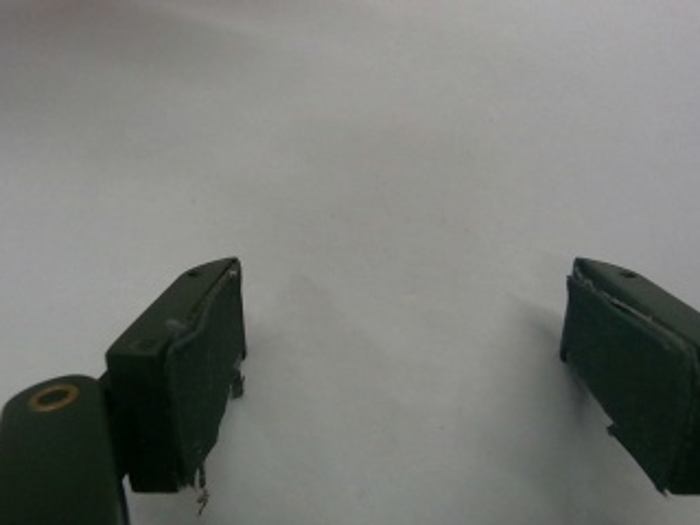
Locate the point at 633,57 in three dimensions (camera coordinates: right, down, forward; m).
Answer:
(0.097, -0.070, 0.158)

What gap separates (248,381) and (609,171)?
115 mm

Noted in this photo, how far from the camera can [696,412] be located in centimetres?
6.0

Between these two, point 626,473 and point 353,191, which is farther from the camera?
point 353,191

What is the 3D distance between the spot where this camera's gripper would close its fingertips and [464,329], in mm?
17

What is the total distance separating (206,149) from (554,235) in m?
0.100

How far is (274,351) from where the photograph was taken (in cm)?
11.1

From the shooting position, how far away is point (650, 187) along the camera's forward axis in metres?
0.133

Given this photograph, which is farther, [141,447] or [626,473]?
[626,473]

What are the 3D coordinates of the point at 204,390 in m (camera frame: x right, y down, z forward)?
(-0.022, 0.020, 0.073)

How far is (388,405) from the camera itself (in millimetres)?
106

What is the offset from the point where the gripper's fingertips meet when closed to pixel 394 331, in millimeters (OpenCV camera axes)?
(-2, 8, 1)

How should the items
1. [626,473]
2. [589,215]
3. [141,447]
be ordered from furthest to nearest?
[589,215]
[626,473]
[141,447]

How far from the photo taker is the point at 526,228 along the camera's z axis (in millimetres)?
126

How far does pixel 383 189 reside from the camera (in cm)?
13.3

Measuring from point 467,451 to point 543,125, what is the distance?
0.324 ft

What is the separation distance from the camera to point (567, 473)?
98 millimetres

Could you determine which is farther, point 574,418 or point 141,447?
point 574,418

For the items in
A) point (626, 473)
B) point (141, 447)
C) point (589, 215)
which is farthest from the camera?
point (589, 215)

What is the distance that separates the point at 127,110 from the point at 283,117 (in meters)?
0.048

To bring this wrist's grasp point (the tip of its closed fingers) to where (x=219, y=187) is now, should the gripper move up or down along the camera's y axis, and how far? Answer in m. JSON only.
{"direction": "up", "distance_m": 0.029}

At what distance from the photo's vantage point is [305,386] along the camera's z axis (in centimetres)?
10.8

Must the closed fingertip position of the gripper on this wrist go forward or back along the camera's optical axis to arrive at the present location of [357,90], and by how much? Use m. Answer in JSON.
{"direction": "forward", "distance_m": 0.038}

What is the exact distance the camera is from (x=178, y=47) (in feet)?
0.522

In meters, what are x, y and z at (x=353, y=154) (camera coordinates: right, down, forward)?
(0.001, -0.031, 0.138)

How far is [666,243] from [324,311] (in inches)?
3.65

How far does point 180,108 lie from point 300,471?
0.110 metres
